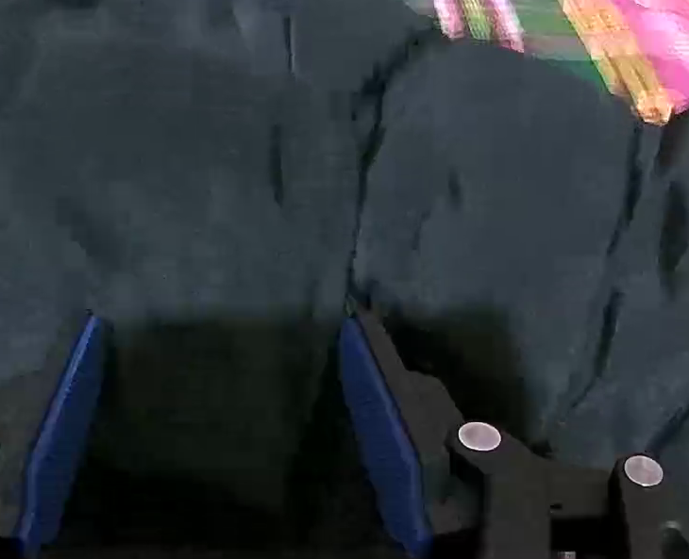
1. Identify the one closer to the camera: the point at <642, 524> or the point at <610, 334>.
the point at <642, 524>
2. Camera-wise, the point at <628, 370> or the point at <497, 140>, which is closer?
the point at <628, 370>
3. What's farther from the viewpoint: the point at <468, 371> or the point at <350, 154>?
the point at <350, 154>
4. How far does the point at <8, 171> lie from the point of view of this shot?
13.1 cm
